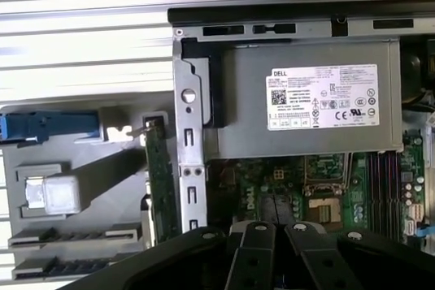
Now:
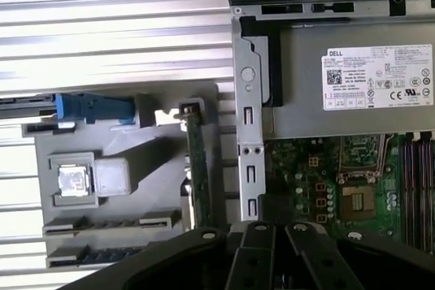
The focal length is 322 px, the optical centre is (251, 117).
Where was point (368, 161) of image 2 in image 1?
[335, 173]
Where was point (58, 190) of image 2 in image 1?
[26, 202]
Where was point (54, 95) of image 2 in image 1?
[0, 115]
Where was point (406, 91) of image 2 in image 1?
[352, 111]
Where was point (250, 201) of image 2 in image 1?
[191, 221]
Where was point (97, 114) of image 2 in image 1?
[53, 131]
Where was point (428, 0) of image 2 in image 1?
[371, 21]
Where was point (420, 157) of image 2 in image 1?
[387, 170]
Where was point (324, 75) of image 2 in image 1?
[268, 95]
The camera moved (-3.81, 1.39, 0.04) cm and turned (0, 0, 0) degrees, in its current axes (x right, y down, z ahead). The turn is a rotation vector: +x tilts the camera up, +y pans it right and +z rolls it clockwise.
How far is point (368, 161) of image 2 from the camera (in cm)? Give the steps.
Match in image 1: (335, 173)
Lens distortion: small
With the camera's turn undone = (335, 173) rotated by (0, 0, 0) degrees = (335, 173)
Disparity in x = 335 - 368 = -33 px
Pixels from centre = 335 - 251 = 84 px
Depth = (focal length * move right - pixels from centre * move ahead) / disparity = (322 * (-3.81) - 84 * 0.04) / (-33) = (-1226.82 - 3.36) / (-33) = -1230.18 / (-33) = 37.3 cm
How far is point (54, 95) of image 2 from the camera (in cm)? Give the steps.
Match in image 1: (0, 115)
Lens distortion: small
With the camera's turn undone = (0, 115) rotated by (0, 0, 0) degrees = (0, 115)
Disparity in x = 0 - 54 = -54 px
Pixels from centre = 0 - 251 = -251 px
Depth = (focal length * move right - pixels from centre * move ahead) / disparity = (322 * (-3.81) - (-251) * 0.04) / (-54) = (-1226.82 - (-10.04)) / (-54) = -1216.78 / (-54) = 22.5 cm
